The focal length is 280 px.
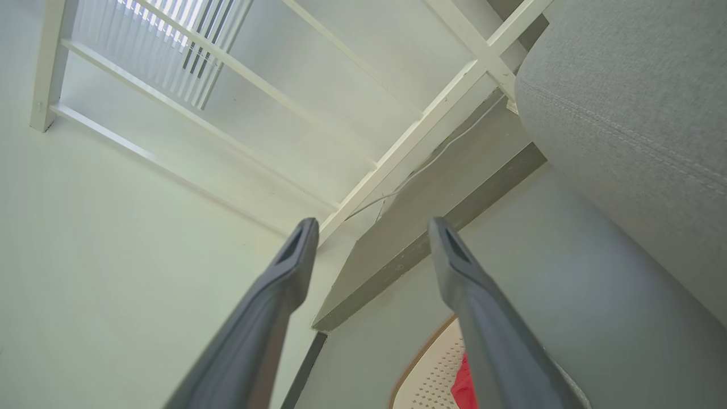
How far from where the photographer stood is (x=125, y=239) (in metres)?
0.811

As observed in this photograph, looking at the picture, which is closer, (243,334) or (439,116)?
(243,334)

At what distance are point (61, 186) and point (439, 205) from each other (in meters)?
1.083

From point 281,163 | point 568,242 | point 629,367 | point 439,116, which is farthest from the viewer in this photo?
point 281,163

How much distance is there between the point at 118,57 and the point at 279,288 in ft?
3.426

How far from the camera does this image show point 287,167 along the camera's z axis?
3.424ft

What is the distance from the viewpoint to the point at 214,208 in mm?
925

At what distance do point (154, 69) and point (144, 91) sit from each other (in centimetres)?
7.1

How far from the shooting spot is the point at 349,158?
1.033 metres

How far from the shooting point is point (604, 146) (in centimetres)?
24.1

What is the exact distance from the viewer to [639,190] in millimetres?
214

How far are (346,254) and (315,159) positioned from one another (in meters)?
0.398

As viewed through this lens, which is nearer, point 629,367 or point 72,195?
point 629,367

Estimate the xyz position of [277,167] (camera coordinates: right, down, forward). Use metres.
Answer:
(-0.257, -0.110, 0.836)

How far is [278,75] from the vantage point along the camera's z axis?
2.771ft

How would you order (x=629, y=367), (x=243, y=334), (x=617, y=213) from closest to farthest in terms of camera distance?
1. (x=243, y=334)
2. (x=617, y=213)
3. (x=629, y=367)

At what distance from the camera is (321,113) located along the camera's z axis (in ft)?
3.034

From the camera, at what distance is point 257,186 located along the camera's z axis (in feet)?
3.240

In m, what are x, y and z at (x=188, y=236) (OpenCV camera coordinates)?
(-0.563, 0.104, 0.887)

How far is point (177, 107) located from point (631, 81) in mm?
965

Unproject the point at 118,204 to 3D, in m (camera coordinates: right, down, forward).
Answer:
(-0.730, 0.003, 0.808)

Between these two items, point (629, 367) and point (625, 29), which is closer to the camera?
point (625, 29)

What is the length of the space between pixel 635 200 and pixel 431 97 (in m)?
0.805
